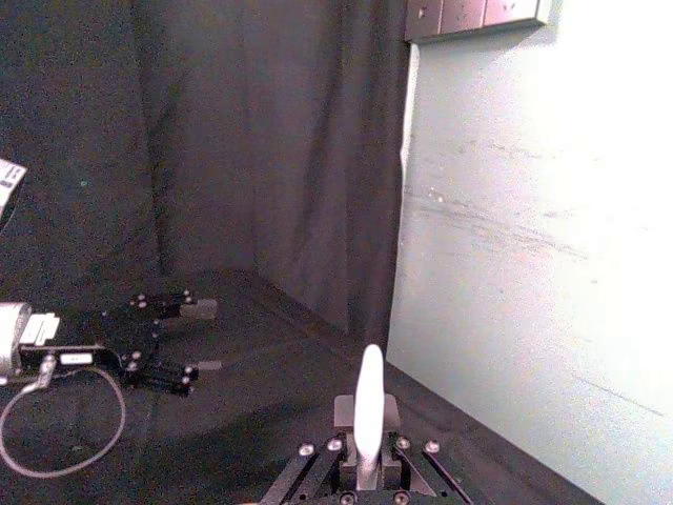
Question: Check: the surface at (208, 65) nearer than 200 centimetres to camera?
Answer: yes

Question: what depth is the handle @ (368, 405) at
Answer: That's 13.6 centimetres.

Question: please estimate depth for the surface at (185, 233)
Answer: Somewhere near 82.7 centimetres.

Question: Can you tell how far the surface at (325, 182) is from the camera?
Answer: Around 88.3 centimetres.

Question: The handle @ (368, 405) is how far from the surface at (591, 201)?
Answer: 62.2 centimetres

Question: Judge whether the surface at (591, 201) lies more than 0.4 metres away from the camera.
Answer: yes

